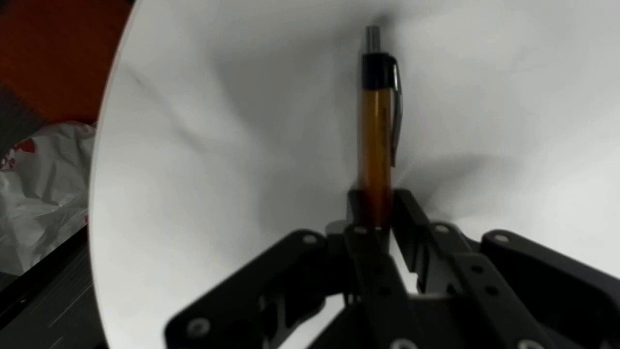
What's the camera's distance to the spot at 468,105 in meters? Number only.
0.147
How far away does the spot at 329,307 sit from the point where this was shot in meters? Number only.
0.190
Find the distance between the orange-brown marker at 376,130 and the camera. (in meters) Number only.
0.143
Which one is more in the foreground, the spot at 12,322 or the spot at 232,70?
spot at 232,70
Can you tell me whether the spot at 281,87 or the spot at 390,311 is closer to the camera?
spot at 390,311
